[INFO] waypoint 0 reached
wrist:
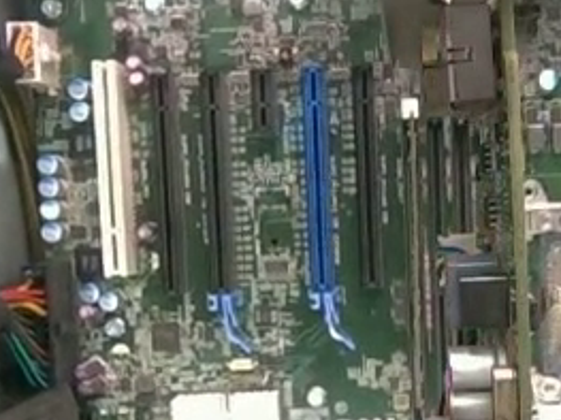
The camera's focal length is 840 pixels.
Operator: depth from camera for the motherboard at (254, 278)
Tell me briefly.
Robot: Maybe 35.4 centimeters.
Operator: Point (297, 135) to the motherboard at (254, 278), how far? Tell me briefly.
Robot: Straight line: 6.1 centimeters.
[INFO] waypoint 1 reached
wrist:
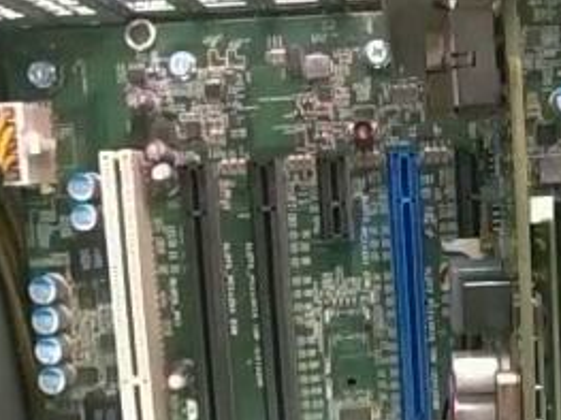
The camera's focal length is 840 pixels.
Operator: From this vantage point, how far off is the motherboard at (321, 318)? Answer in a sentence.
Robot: It's about 25.6 centimeters away.
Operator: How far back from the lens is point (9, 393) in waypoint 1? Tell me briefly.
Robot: Depth: 26.3 centimeters.
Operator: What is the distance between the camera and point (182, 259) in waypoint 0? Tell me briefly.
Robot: Maybe 35.5 centimeters.
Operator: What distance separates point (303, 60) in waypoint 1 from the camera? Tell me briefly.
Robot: Estimated at 25.5 centimeters.
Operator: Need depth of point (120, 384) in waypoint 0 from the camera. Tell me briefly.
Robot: Depth: 36.2 centimeters.
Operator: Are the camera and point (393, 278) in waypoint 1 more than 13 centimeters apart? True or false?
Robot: true
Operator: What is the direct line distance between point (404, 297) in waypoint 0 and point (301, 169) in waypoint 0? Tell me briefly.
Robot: approx 6.7 centimeters
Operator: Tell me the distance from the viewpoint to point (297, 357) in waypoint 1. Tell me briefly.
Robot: Estimated at 25.7 centimeters.
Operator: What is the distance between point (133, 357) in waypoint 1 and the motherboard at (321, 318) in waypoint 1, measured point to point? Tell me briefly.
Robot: Around 5.6 centimeters.
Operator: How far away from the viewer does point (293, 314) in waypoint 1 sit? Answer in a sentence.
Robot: I'd say 25.7 centimeters.
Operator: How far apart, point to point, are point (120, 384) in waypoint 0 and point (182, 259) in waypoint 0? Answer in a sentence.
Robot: The distance is about 5.9 centimeters.
